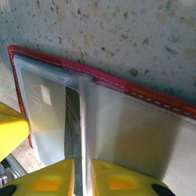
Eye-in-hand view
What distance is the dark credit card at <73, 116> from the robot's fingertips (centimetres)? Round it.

3

